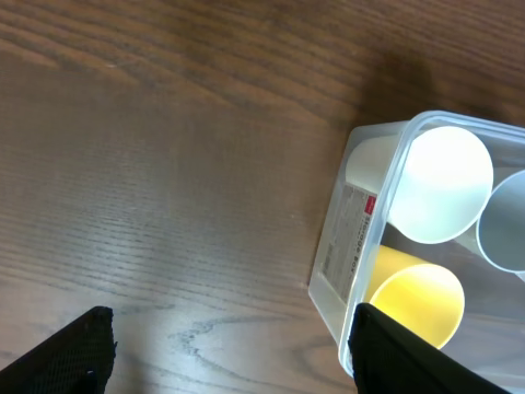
end effector lateral offset to the container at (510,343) ... 31 cm right
gripper-frame vertical shift to the container ... 24 cm down
distance, fingertips to the white label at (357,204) ... 19 cm
the container approach-axis distance ahead of gripper ... 20 cm
